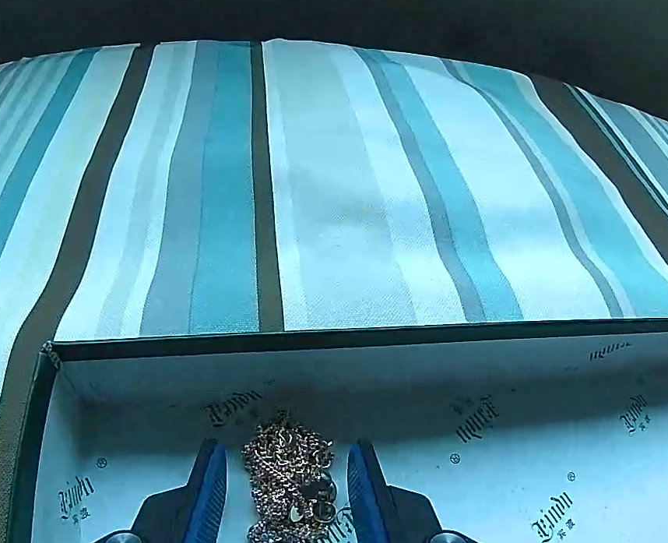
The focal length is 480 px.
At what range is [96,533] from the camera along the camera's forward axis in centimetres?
10.7

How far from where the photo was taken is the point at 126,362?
0.375 feet

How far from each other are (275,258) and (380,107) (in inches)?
5.05

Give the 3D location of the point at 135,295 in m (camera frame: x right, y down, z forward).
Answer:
(-0.074, 0.008, 0.169)

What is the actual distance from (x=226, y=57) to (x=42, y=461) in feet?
0.988

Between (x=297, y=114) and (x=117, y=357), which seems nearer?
(x=117, y=357)

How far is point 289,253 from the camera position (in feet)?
0.622

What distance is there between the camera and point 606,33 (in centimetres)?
49.1

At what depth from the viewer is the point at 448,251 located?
199mm

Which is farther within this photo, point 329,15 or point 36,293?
point 329,15

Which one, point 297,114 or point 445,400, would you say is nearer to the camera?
point 445,400

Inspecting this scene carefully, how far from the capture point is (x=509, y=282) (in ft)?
0.628

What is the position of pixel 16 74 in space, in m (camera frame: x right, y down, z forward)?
(-0.248, -0.171, 0.302)

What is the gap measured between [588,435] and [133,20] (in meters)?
0.541

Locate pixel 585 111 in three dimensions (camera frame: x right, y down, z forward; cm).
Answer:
(21.5, -14.2, 35.4)

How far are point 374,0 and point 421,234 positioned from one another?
0.389m

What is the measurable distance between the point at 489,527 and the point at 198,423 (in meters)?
0.094

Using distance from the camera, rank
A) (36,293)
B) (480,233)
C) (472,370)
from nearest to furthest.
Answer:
1. (472,370)
2. (36,293)
3. (480,233)

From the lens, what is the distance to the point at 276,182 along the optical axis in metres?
0.215

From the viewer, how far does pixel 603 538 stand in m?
0.123

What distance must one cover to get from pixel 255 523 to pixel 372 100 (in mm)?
232

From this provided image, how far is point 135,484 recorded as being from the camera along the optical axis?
0.390 feet

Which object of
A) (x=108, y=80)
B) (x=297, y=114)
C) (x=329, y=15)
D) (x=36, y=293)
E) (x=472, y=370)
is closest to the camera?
(x=472, y=370)
